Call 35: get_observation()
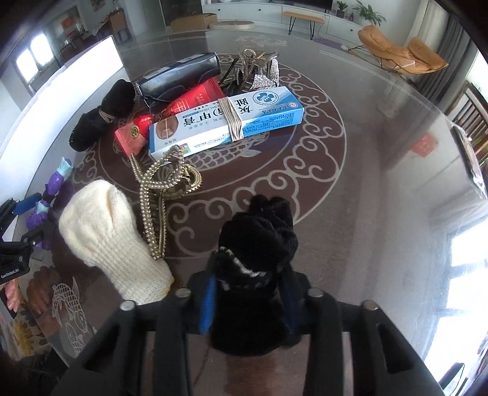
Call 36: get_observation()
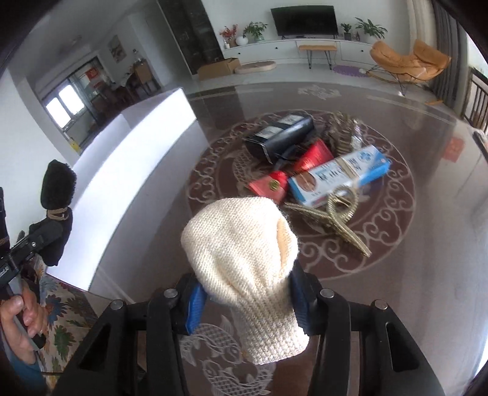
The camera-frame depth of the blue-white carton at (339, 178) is 8 in.
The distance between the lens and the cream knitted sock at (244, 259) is 4 in.
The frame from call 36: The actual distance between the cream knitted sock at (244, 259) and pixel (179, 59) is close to 202 in.
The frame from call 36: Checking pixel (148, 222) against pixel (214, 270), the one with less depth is pixel (214, 270).
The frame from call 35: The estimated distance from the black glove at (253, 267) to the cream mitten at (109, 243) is 4 in.
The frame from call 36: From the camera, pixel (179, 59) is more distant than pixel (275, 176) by 120 in.
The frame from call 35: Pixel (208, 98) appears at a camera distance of 7 in.
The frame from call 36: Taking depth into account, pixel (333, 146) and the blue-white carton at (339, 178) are 3 in apart.
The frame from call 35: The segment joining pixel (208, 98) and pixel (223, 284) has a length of 7 in.
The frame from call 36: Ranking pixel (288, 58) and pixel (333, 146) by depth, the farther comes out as pixel (288, 58).
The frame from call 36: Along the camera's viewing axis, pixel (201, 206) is 11 in out.
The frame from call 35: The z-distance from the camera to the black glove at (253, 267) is 4 in.
